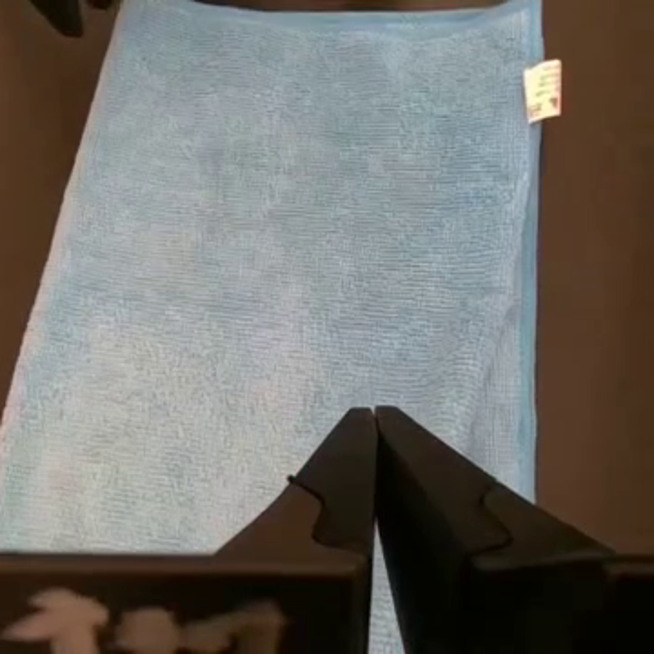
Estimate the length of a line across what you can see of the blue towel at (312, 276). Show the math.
Physical size: about 19.9 cm
Edges: (44, 276), (535, 276)
Size in pixels = 535 - 44 = 491 px
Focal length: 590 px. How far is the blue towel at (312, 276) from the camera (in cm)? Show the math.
Distance from the camera = focal length * physical size / size in pixels = 590 * 19.9 / 491 = 23.9 cm
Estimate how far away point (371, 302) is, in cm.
23.0
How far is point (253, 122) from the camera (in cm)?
26.0
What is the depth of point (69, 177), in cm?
26.3
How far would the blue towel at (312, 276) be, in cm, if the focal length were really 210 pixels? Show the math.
Distance from the camera = focal length * physical size / size in pixels = 210 * 19.9 / 491 = 8.5 cm
